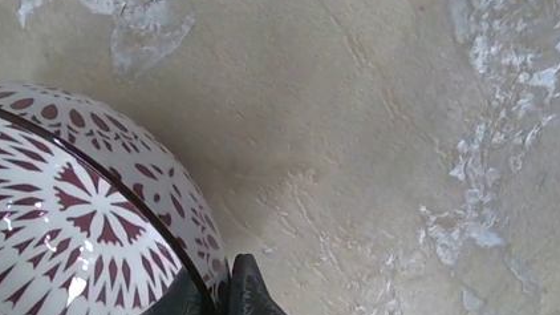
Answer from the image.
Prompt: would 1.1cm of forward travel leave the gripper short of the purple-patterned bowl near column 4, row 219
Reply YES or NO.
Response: YES

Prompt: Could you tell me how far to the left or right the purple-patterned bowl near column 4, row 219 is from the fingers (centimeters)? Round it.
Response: 7cm to the left

